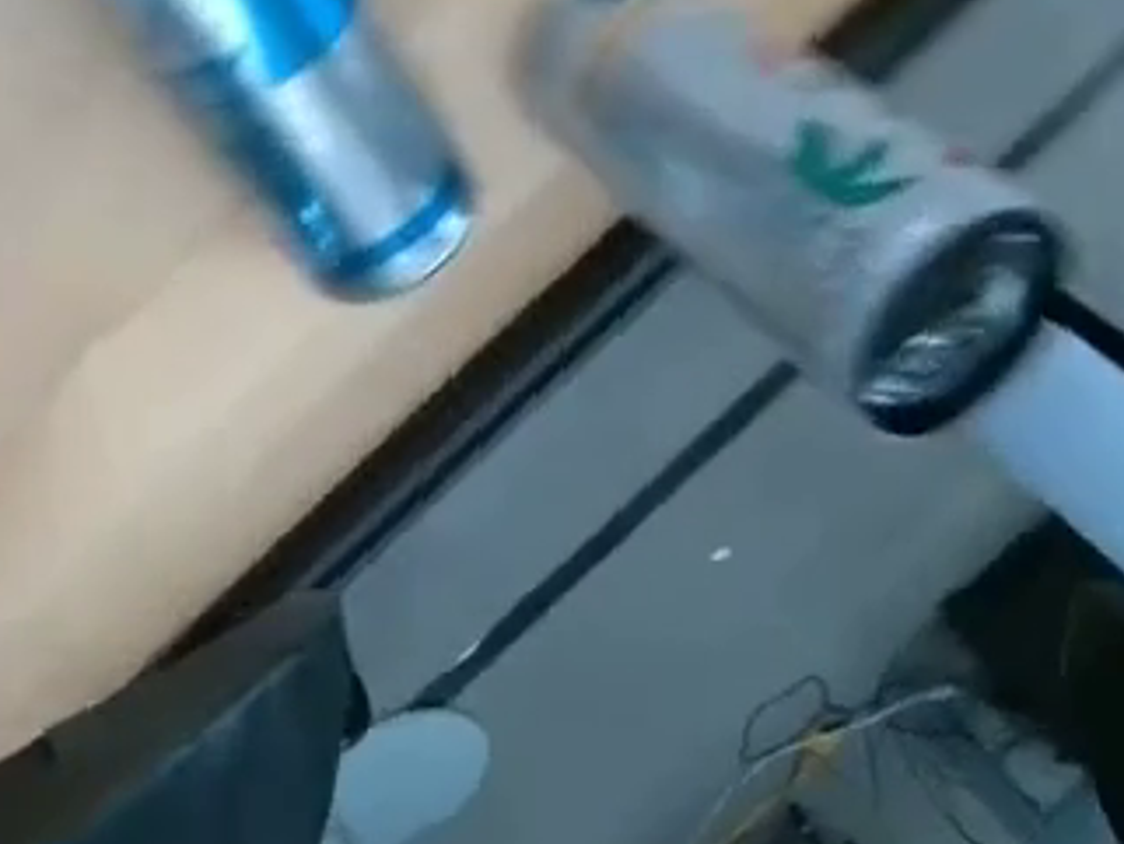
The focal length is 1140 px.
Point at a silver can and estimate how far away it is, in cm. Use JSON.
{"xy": [877, 246], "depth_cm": 22.4}
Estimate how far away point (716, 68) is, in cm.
27.3
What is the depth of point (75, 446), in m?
0.33
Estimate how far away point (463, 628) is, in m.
1.83
